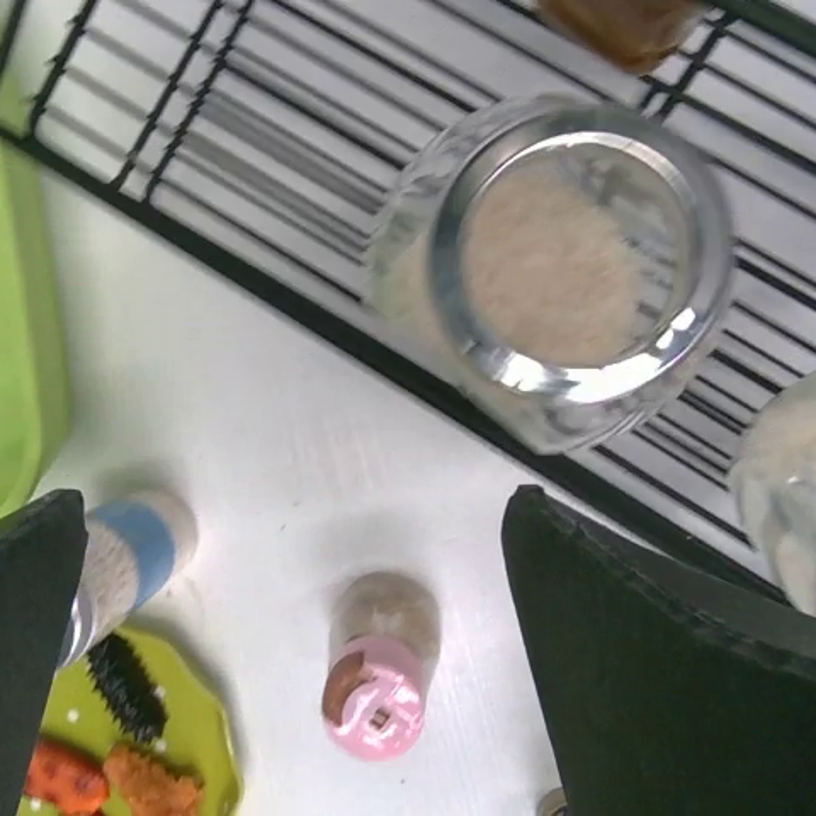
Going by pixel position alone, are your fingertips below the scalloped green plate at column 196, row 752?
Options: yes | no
no
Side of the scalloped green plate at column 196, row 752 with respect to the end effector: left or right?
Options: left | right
left
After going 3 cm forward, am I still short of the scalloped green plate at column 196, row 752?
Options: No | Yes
Yes
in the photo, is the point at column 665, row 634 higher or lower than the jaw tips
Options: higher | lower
lower
